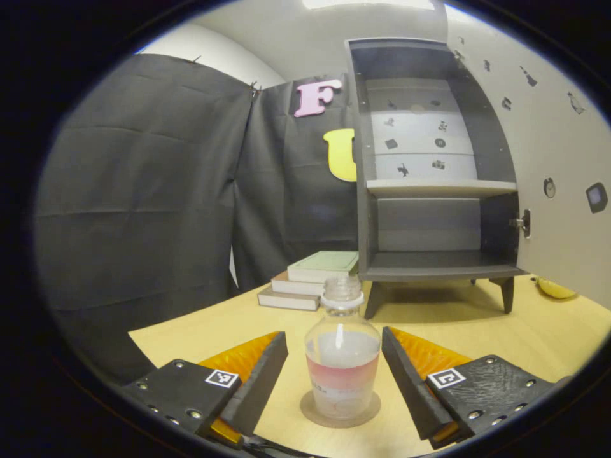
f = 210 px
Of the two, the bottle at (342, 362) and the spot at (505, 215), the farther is the spot at (505, 215).
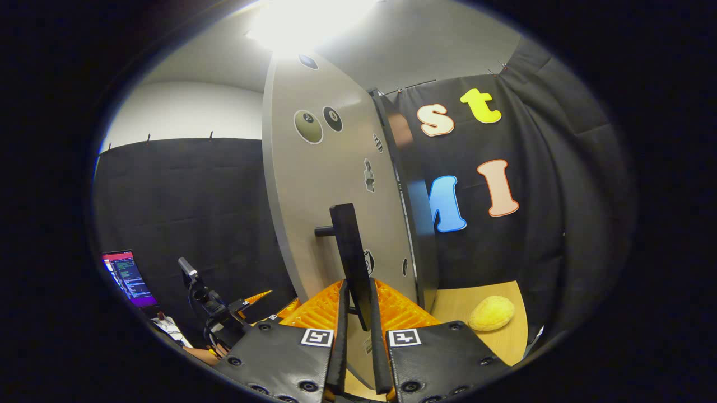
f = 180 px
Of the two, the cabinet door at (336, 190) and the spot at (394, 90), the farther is the spot at (394, 90).
